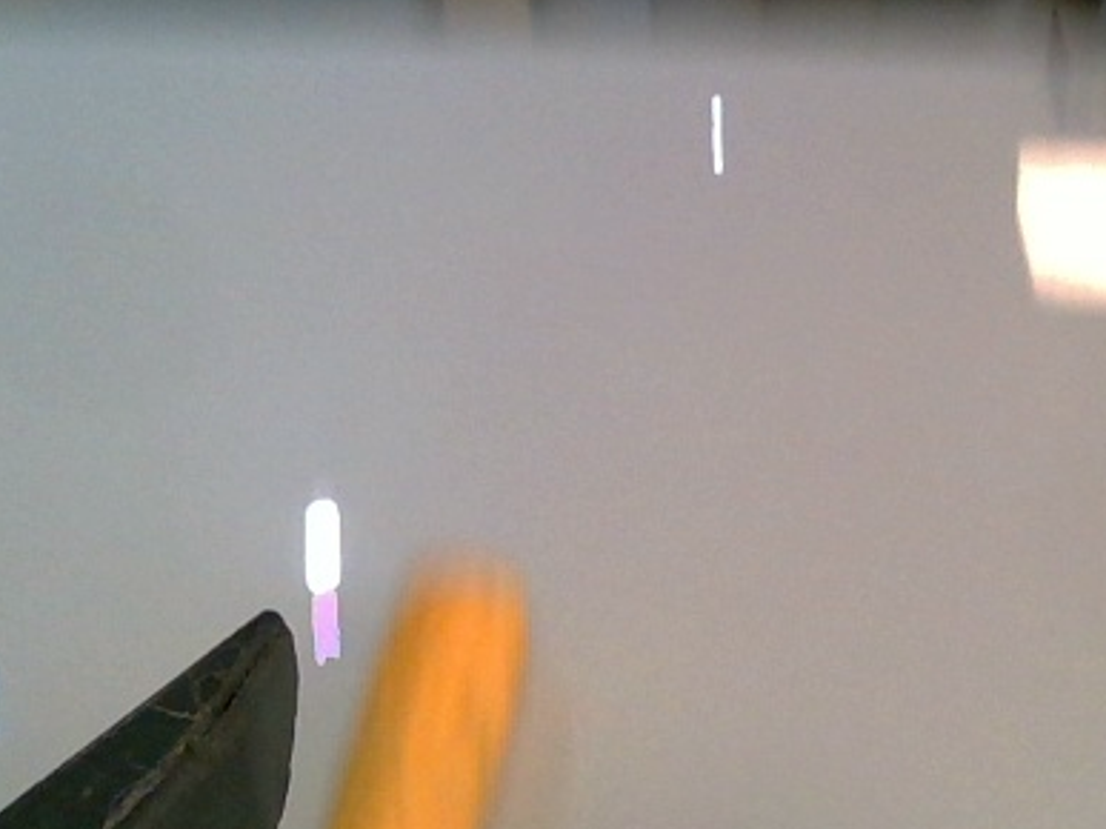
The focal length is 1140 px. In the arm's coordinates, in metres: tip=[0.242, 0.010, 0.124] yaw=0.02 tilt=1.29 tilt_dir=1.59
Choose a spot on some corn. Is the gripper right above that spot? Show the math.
Corn: pixel (415, 804)
Spot straight below the gripper: below the image
Error right in the image ≈ -0.084 m
Error up in the image ≈ 0.097 m
Image right, in the arm's axes = (cos(yaw), sin(yaw)) = (cos(0.02), sin(0.02)) = (1.000, 0.020)
Image up, in the arm's axes = (-sin(yaw), cos(yaw)) = (-0.020, 1.000)
Move = error right · image right + error up · image up = -0.084 · (1.000, 0.020) + 0.097 · (-0.020, 1.000) = (-0.086, 0.095) m
Target = tip + move = (0.242, 0.010) + (-0.086, 0.095) = (0.156, 0.105) m
Distance to move = √((-0.086)² + 0.095²) = 0.128 m
Lined up (within 0.02 m)? 0.128 ≥ 0.02, so no
